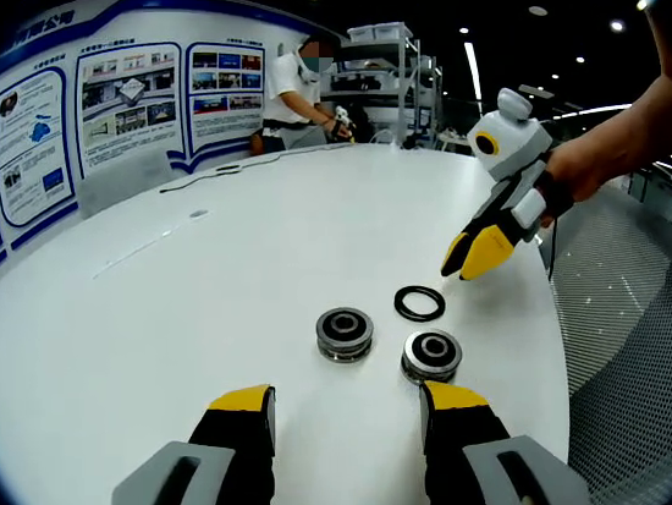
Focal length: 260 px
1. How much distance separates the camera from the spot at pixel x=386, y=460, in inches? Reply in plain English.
The distance between the lens and the spot at pixel x=386, y=460 is 4.2 inches.
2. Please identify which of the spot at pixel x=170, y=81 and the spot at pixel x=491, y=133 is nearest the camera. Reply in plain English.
Of the spot at pixel x=170, y=81 and the spot at pixel x=491, y=133, the shallower in depth is the spot at pixel x=491, y=133.
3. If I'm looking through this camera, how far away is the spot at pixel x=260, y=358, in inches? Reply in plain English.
As far as I can tell, the spot at pixel x=260, y=358 is 6.9 inches from the camera.
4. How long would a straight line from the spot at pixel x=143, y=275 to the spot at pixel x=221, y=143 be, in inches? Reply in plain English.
The spot at pixel x=143, y=275 and the spot at pixel x=221, y=143 sit about 95.0 inches from each other.
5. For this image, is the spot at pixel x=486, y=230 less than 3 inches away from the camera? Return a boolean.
false
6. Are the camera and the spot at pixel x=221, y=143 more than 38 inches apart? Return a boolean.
true
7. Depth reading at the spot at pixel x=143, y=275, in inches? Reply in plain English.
In this image, the depth of the spot at pixel x=143, y=275 is roughly 10.9 inches.
